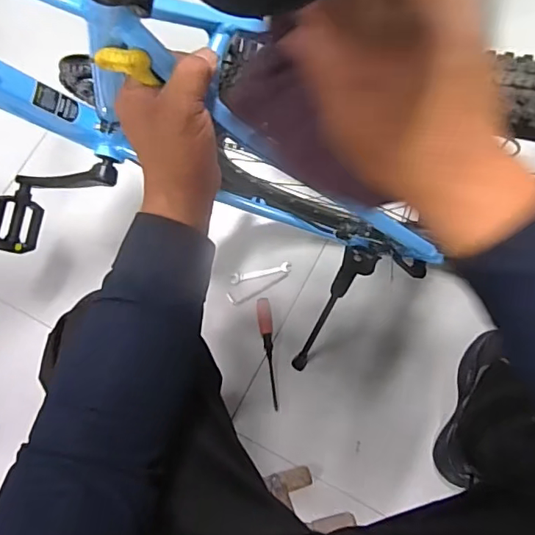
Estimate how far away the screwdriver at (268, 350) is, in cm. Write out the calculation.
Edge pixels: (262, 298), (275, 410)
Actual span across the line of sight ~ 21.2 cm
Span in the image = sqrt((275 - 262)**2 + (410 - 298)**2) = 113 px
Focal length ~ 510 px
Distance from the camera = focal length * actual span / span in the image = 510 * 21.2 / 113 = 95.7 cm
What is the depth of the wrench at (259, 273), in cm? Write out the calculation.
Edge pixels: (229, 281), (289, 266)
Actual span across the line of sight ~ 12.1 cm
Span in the image = sqrt((289 - 229)**2 + (281 - 266)**2) = 62 px
Distance from the camera = focal length * actual span / span in the image = 510 * 12.1 / 62 = 99.5 cm
